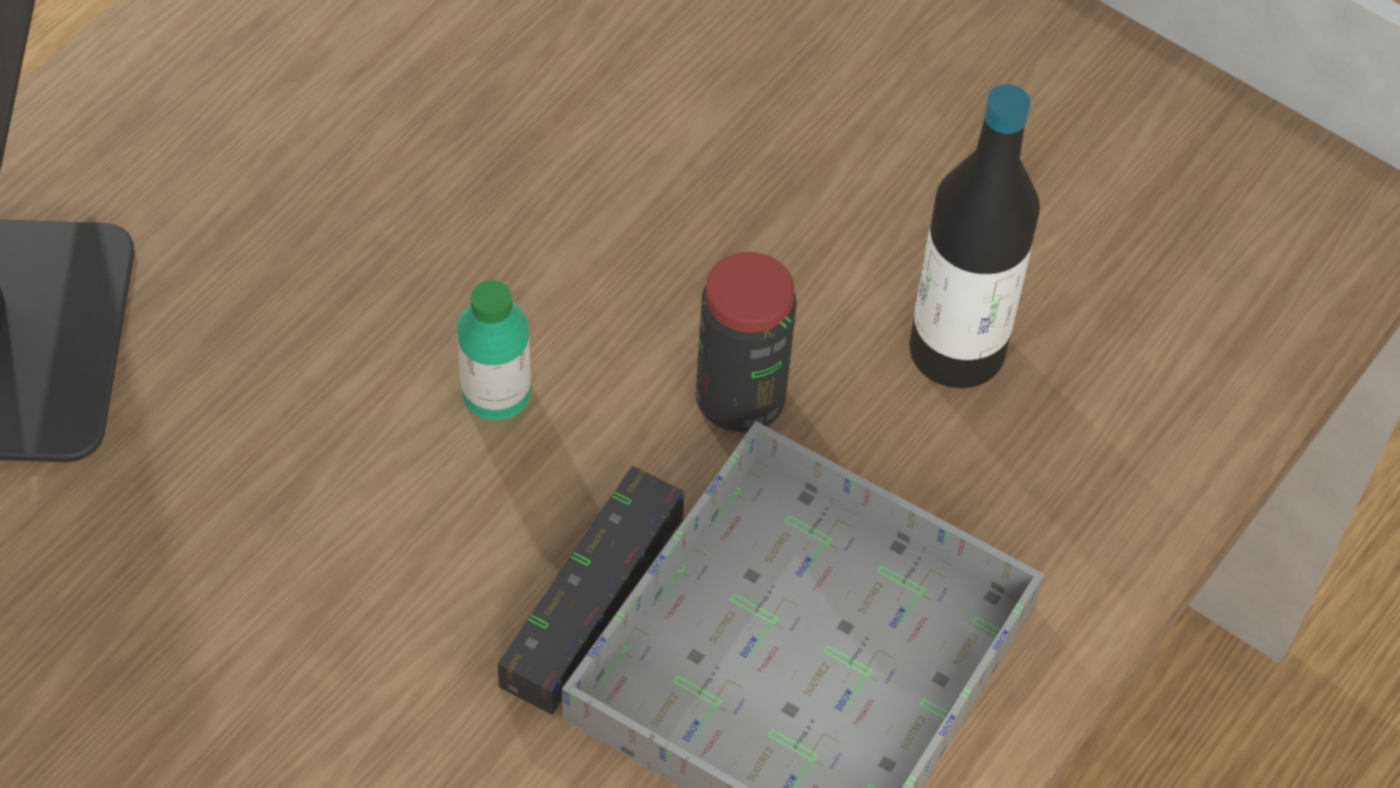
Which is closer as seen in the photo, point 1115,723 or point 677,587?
point 677,587

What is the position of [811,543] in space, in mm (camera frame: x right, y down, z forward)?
(83, 111, 1947)

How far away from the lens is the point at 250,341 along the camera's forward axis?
203.2 cm

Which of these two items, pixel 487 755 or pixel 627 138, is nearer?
pixel 487 755

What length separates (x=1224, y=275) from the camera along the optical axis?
2101 mm

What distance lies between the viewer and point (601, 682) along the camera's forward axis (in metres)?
1.877

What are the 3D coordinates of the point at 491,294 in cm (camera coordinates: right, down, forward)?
(-15.2, -7.3, 191.1)

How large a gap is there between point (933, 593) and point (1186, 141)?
49.3 centimetres

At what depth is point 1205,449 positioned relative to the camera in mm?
2009

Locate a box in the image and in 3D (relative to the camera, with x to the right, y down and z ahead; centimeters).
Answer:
(591,588), at (-7.8, 14.0, 188.0)

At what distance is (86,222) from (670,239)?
0.464 m

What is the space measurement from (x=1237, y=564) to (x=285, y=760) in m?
1.221

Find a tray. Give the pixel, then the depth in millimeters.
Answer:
(801, 633), 1905 millimeters

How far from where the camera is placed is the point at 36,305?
203.1 centimetres

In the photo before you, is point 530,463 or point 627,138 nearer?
point 530,463

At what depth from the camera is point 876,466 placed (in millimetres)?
1989

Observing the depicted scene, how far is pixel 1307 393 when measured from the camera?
2.041 meters

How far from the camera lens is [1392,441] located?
9.690 feet

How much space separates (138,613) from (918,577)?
0.570 metres
